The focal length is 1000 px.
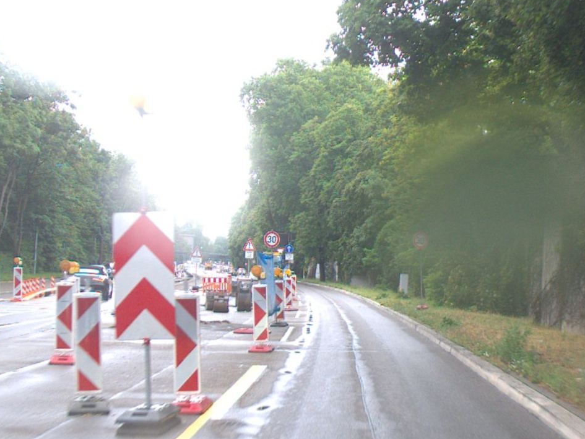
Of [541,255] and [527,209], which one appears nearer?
[541,255]

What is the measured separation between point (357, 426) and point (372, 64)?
64.5ft

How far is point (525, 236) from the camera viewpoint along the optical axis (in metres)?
39.1

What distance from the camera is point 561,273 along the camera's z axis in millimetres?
26564

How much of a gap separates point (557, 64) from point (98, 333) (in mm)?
10396

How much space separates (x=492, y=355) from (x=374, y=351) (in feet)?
11.2

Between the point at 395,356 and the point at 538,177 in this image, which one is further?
the point at 538,177

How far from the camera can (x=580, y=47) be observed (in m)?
19.5

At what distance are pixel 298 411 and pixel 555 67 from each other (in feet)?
32.3

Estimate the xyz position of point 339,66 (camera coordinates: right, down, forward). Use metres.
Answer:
(1.35, -4.11, 28.45)

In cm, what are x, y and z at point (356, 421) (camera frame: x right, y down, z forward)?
(68, 203, 1046)

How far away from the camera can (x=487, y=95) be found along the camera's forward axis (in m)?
28.9

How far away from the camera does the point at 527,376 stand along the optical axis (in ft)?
45.7

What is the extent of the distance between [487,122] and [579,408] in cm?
1920

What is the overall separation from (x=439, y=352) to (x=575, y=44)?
6.29m

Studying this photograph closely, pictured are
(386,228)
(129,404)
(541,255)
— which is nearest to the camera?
(129,404)

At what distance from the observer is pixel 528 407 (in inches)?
455

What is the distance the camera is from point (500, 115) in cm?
2920

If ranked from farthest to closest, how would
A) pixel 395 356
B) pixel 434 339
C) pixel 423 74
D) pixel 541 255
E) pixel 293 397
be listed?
1. pixel 541 255
2. pixel 423 74
3. pixel 434 339
4. pixel 395 356
5. pixel 293 397

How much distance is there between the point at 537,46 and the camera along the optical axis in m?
18.1

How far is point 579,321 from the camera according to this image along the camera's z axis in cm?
2515

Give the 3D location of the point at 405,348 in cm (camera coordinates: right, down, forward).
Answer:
(233, 254, 2040)

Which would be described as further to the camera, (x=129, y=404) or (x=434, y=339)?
(x=434, y=339)
